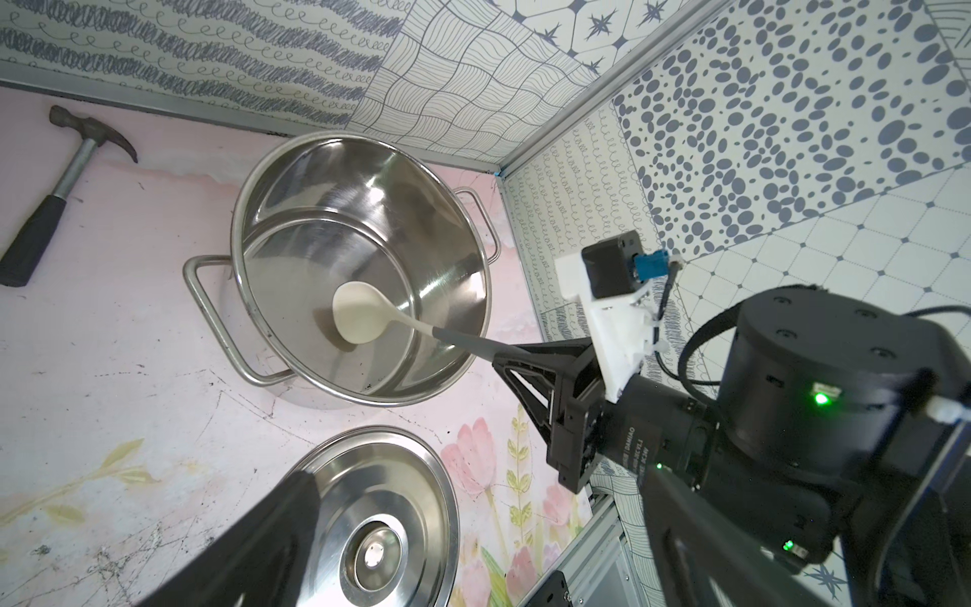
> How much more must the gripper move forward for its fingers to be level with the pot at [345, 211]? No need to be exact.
Roughly 0.41 metres.
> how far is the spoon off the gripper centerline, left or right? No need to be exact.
Left by 0.15 metres.
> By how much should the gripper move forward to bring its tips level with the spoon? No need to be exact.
Roughly 0.32 metres.
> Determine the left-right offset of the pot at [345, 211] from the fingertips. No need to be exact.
Left by 0.18 metres.
